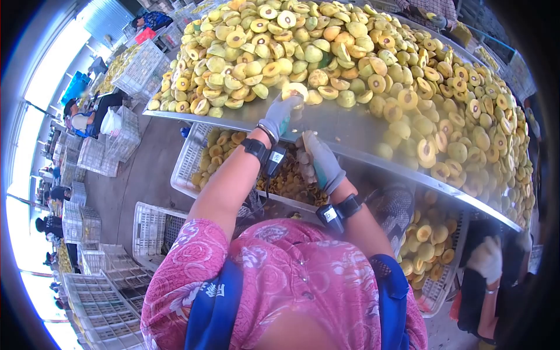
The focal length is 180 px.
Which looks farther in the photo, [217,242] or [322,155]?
[322,155]

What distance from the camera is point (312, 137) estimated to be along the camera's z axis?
0.355 meters

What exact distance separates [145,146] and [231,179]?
1470mm

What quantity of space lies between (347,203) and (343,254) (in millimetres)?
112

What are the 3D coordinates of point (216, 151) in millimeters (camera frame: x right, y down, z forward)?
(-313, -149, 860)

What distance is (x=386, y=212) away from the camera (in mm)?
342

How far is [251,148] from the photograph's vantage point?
0.368 metres

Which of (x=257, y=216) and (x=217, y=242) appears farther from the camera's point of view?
(x=257, y=216)

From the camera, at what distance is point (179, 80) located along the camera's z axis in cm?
59.4

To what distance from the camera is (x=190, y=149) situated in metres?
0.816

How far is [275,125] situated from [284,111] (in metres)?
0.041

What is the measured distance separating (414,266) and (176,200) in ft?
4.387

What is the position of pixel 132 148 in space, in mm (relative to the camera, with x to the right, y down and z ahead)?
(-1395, -317, 1268)

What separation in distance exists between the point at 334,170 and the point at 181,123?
1.326 meters

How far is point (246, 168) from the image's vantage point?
14.02 inches

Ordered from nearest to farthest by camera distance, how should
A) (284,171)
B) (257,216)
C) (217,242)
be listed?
(217,242)
(257,216)
(284,171)

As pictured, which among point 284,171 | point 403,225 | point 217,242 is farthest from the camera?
point 284,171

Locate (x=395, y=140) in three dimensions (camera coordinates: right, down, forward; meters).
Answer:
(0.318, -0.112, 0.402)

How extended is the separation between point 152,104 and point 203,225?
32.10 inches

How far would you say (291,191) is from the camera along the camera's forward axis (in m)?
0.711

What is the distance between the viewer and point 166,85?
65.6cm

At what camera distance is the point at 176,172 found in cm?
77.0

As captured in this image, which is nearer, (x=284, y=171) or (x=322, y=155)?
(x=322, y=155)
